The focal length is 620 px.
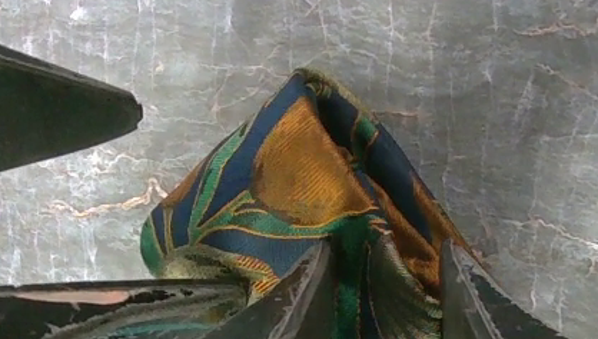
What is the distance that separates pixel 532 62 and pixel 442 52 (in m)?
0.027

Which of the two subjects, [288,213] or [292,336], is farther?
[288,213]

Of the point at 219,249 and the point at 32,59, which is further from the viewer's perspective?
the point at 32,59

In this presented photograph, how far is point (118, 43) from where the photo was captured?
25.6 cm

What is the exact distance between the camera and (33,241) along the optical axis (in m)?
0.292

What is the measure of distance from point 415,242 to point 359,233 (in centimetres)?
1.3

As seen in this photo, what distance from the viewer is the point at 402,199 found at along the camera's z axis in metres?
0.155

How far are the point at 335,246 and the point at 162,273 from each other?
4.9 cm

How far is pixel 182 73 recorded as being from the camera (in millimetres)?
236

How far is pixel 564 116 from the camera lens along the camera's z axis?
15.7cm

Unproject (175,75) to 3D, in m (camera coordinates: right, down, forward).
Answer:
(-0.044, -0.035, 0.238)

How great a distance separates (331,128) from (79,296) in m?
0.073

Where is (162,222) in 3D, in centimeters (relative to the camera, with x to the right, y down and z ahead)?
(-3.4, 1.4, 16.5)

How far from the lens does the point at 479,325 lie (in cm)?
9.1

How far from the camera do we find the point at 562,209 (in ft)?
0.516

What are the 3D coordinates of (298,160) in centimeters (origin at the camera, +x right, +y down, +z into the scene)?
(0.0, -0.2, 14.9)

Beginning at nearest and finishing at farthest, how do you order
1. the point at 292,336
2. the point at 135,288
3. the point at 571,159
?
the point at 292,336 → the point at 135,288 → the point at 571,159

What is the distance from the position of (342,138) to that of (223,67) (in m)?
0.077

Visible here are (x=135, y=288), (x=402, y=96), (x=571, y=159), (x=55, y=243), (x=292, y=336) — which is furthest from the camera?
(x=55, y=243)

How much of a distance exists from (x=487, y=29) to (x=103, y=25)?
6.22 inches

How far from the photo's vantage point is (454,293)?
0.115 metres

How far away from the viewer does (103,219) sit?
264mm
